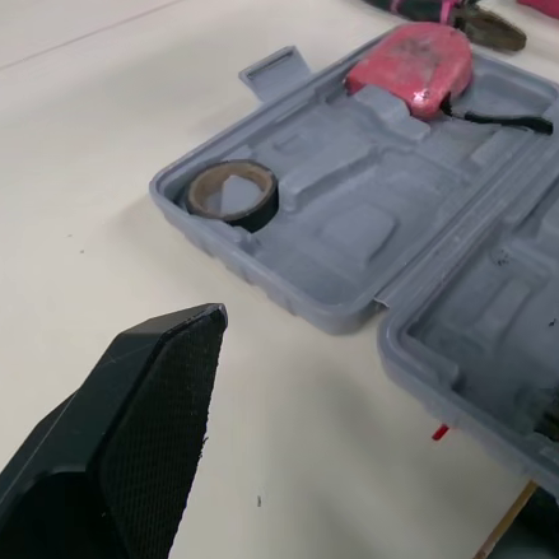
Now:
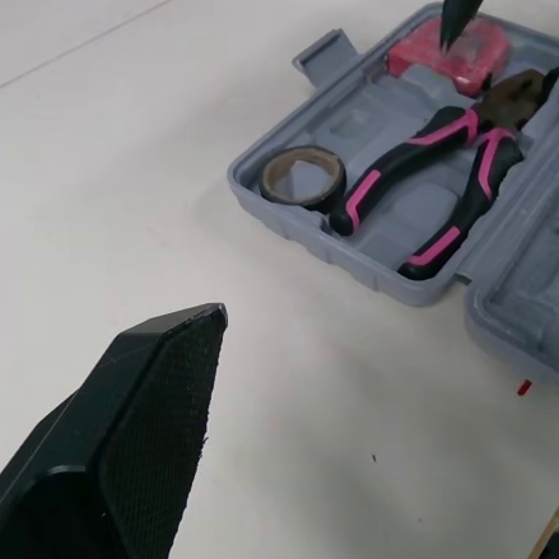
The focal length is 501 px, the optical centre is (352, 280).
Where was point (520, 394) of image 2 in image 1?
[434, 439]
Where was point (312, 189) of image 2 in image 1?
[240, 204]
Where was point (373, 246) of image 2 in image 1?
[295, 267]
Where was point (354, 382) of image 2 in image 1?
[251, 414]
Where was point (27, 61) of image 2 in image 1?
out of view
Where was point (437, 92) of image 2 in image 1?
[389, 114]
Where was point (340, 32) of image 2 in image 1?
[293, 49]
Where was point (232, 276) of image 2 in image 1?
[141, 291]
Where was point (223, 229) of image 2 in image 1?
[142, 242]
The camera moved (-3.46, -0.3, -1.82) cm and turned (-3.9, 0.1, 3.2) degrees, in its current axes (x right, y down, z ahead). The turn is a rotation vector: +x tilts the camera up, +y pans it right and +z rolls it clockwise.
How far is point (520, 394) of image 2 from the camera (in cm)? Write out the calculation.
Match in image 1: (434, 439)
Lens distortion: small
Corrected for the turn = (434, 439) rotated by (3.9, -0.1, -3.2) degrees = (439, 398)
Parallax in x = 439 - 520 = -81 px
Pixels from centre = 439 - 352 = 87 px
Depth = (focal length * move right - pixels from centre * move ahead) / parallax = (501 * (-3.46) - 87 * (-1.82)) / (-81) = (-1733.46 - (-158.34)) / (-81) = -1575.12 / (-81) = 19.4 cm
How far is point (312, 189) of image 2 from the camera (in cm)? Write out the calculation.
Match in image 1: (240, 204)
Lens distortion: small
Corrected for the turn = (240, 204) rotated by (3.9, -0.1, -3.2) degrees = (233, 175)
Parallax in x = 233 - 312 = -79 px
Pixels from centre = 233 - 352 = -119 px
Depth = (focal length * move right - pixels from centre * move ahead) / parallax = (501 * (-3.46) - (-119) * (-1.82)) / (-79) = (-1733.46 - 216.58) / (-79) = -1950.04 / (-79) = 24.7 cm
